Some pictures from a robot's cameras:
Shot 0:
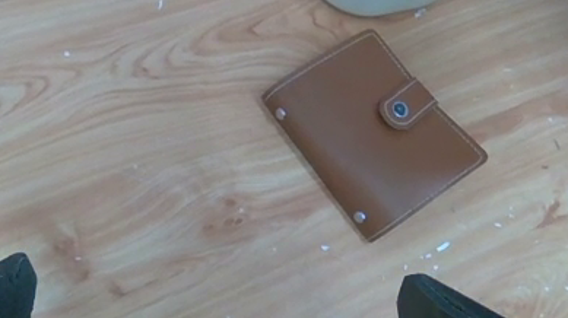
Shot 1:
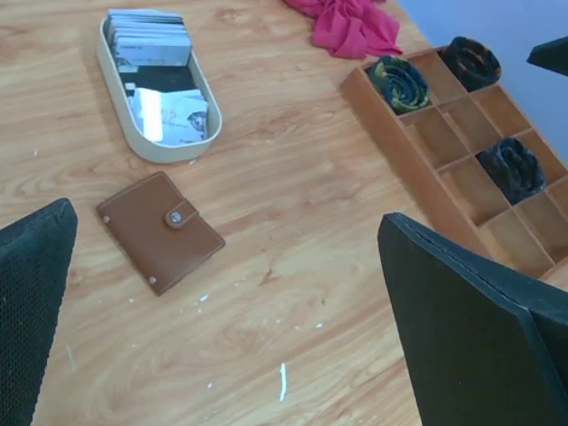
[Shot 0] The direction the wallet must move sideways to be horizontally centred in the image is left.
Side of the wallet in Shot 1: left.
